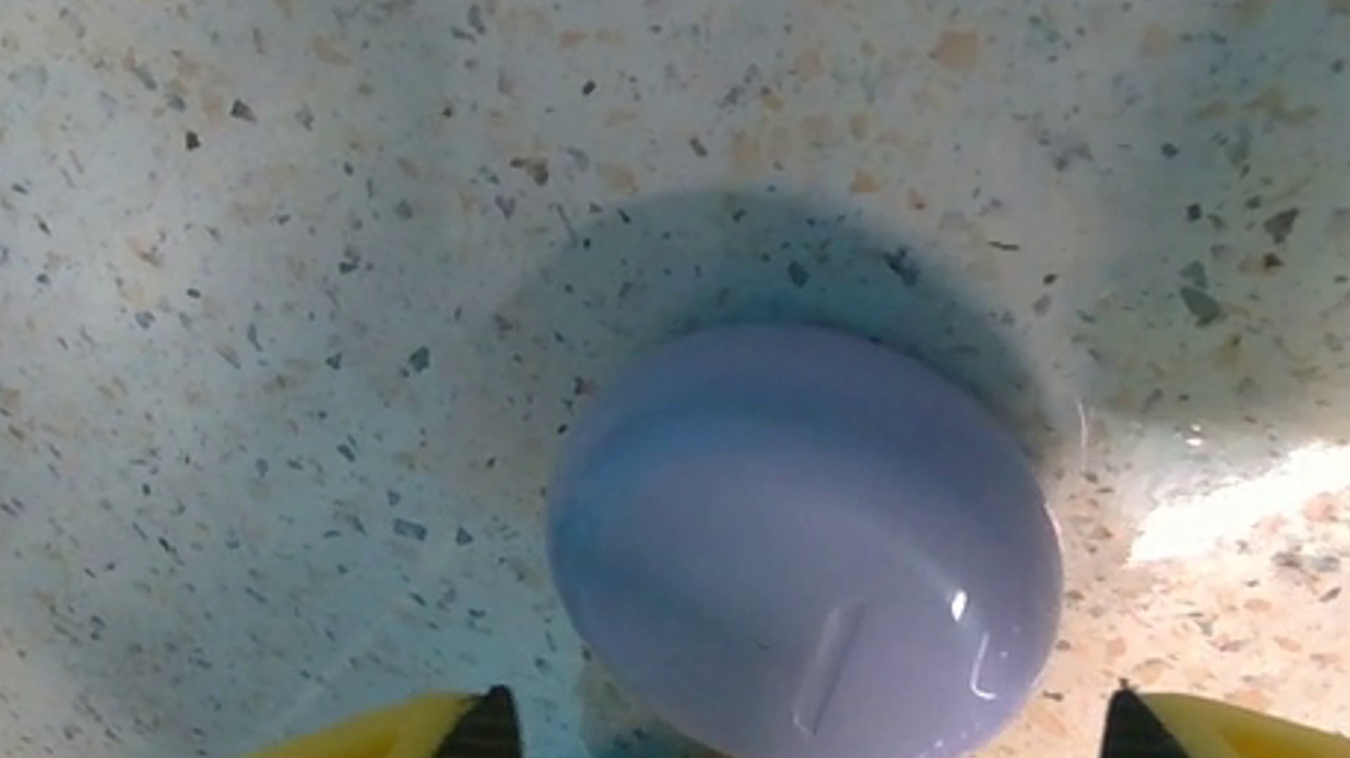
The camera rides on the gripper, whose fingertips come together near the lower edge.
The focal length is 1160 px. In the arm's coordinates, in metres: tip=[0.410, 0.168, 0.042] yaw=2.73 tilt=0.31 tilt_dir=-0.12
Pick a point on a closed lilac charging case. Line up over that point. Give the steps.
Closed lilac charging case: pixel (806, 550)
Going straight down, the gripper lands at: (840, 661)
Offset right in the picture ~ -0.003 m
Offset up in the picture ~ 0.012 m
Picture right, in the arm's axes = (cos(yaw), sin(yaw)) = (cos(2.73), sin(2.73)) = (-0.916, 0.400)
Picture up, in the arm's axes = (-sin(yaw), cos(yaw)) = (-0.400, -0.916)
Move = offset right * picture right + offset up * picture up = -0.003 * (-0.916, 0.400) + 0.012 * (-0.400, -0.916) = (-0.002, -0.012) m
New position = tip + move = (0.410, 0.168) + (-0.002, -0.012) = (0.408, 0.156) m
Distance to move = sqrt((-0.002)**2 + (-0.012)**2) = 0.012 m
Lined up before the move (within 0.02 m)? 0.012 < 0.02, so yes
